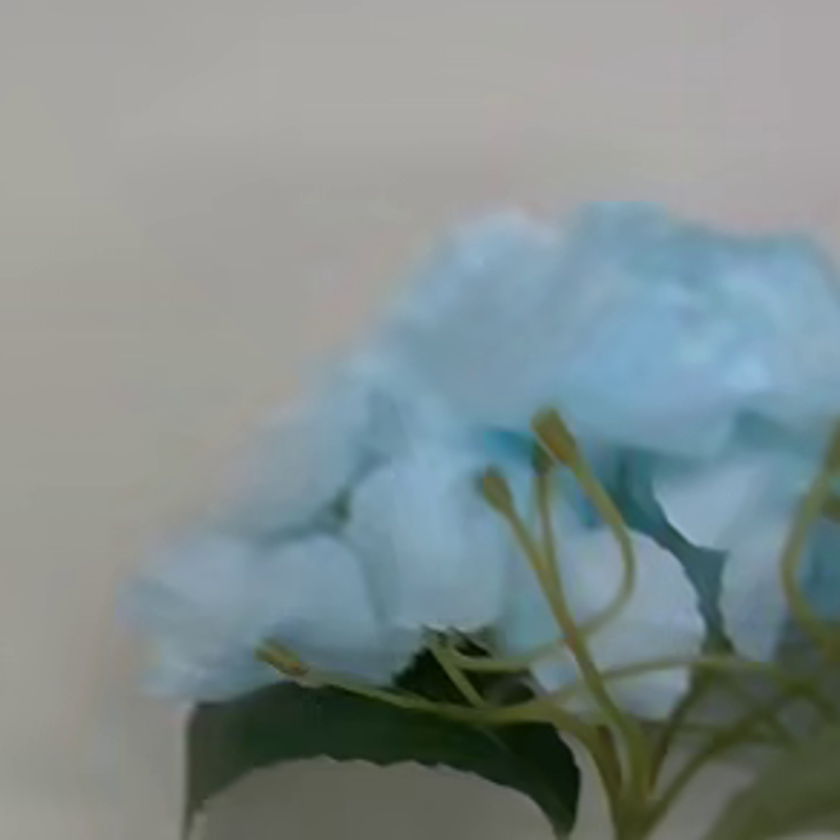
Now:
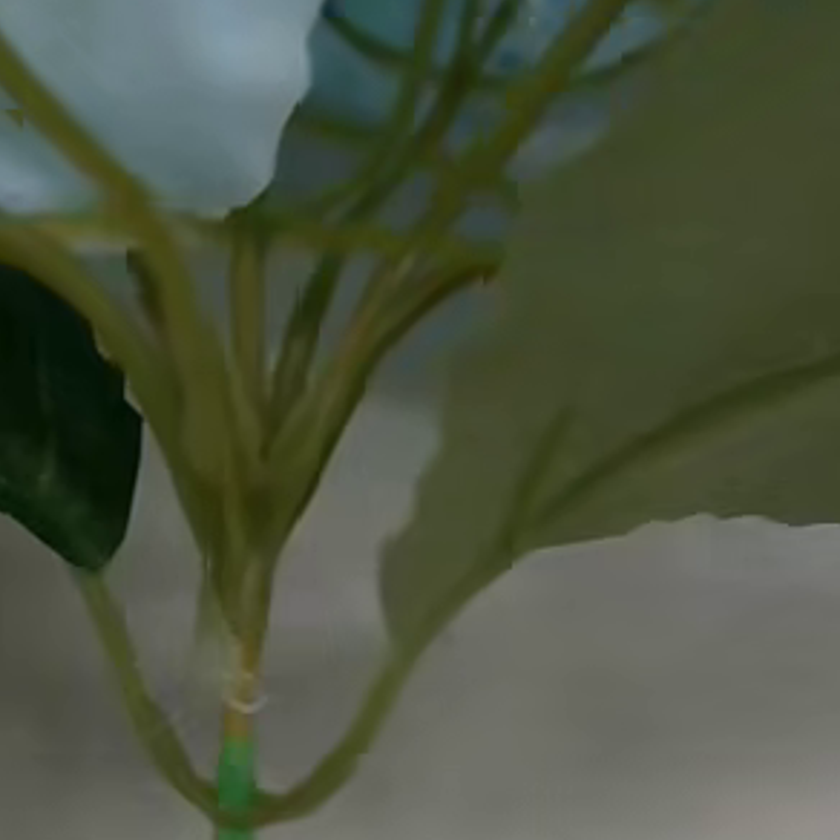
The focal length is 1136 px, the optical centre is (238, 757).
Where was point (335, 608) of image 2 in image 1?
out of view
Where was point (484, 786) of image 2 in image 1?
out of view
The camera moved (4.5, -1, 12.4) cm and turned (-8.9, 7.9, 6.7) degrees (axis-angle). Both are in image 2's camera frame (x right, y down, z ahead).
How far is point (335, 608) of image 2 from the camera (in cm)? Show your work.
Same point in image 1: out of view, so can't triangulate
Estimated depth ≈ 12.3 cm
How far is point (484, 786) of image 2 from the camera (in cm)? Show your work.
Same point in image 1: out of view, so can't triangulate
Estimated depth ≈ 12.3 cm
